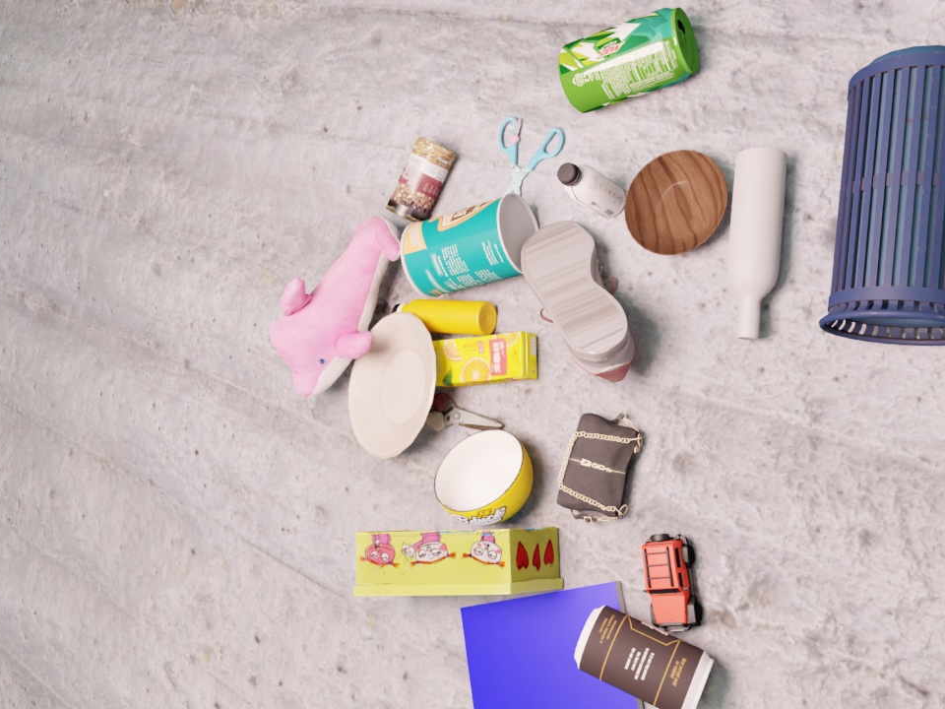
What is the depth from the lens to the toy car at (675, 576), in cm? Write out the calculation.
Edges: (664, 533), (676, 629)
True size parallel to the image plane ≈ 10.1 cm
Apparent size = √((676 - 664)² + (629 - 533)²) = 97 px
Focal length ≈ 900 px
Depth = focal length · true size / apparent size = 900 · 10.1 / 97 = 93.7 cm
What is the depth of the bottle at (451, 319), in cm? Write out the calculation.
Edges: (392, 311), (497, 316)
True size parallel to the image plane ≈ 13.5 cm
Apparent size = √((497 - 392)² + (316 - 311)²) = 105 px
Depth = focal length · true size / apparent size = 900 · 13.5 / 105 = 115.7 cm
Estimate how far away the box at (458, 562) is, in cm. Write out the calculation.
Edges: (355, 565), (560, 560)
True size parallel to the image plane ≈ 23.8 cm
Apparent size = √((560 - 355)² + (565 - 560)²) = 205 px
Depth = focal length · true size / apparent size = 900 · 23.8 / 205 = 104.5 cm
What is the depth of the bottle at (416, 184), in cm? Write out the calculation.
Edges: (439, 143), (404, 219)
True size parallel to the image plane ≈ 11.1 cm
Apparent size = √((439 - 404)² + (219 - 143)²) = 84 px
Depth = focal length · true size / apparent size = 900 · 11.1 / 84 = 118.9 cm
